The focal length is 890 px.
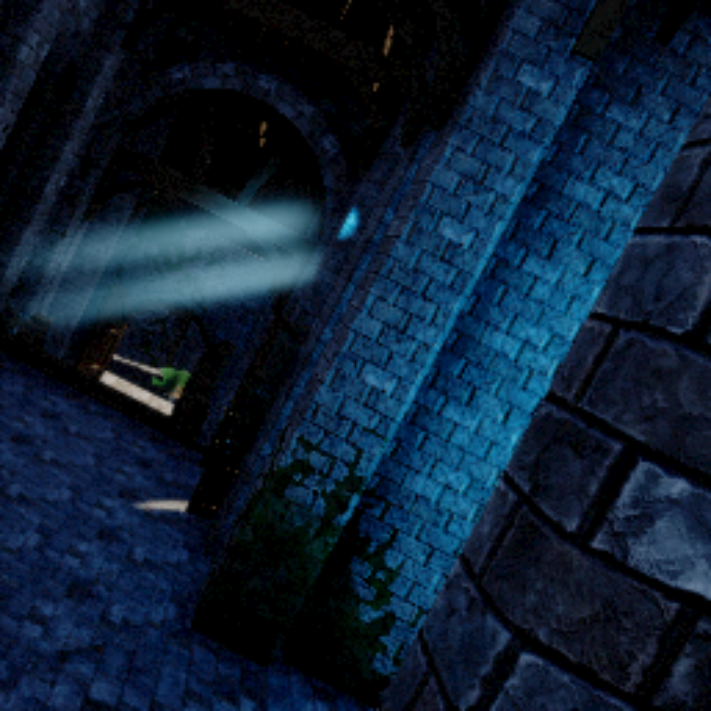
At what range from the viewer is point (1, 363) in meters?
13.1

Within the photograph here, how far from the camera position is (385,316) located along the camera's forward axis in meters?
8.18

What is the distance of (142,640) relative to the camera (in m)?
7.71

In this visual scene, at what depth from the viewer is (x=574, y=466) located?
1.79 m

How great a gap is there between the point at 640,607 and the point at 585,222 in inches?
284

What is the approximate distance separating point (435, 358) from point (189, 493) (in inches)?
198

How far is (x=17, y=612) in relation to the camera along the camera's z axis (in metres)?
6.95

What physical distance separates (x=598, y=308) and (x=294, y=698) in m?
7.14

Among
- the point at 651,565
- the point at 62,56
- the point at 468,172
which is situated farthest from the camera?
the point at 62,56

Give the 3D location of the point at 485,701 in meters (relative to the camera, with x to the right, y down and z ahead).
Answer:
(0.22, 0.64, 1.75)

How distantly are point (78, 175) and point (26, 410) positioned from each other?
5.98 meters

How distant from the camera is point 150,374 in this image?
3423 cm

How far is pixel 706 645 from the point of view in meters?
1.74

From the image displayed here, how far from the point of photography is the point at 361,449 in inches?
328

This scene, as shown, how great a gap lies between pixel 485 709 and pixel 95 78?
12991 mm

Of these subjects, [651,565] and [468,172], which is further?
[468,172]

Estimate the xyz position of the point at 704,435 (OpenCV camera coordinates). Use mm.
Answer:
(587, 133, 1686)

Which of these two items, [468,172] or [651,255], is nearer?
[651,255]

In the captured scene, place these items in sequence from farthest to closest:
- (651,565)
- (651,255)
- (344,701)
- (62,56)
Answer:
(62,56)
(344,701)
(651,255)
(651,565)

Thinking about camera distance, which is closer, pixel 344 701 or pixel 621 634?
pixel 621 634

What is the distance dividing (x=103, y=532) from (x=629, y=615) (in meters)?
8.40

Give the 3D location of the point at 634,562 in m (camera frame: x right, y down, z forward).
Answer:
(0.48, 0.36, 1.70)

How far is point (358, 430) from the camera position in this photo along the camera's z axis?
27.2ft
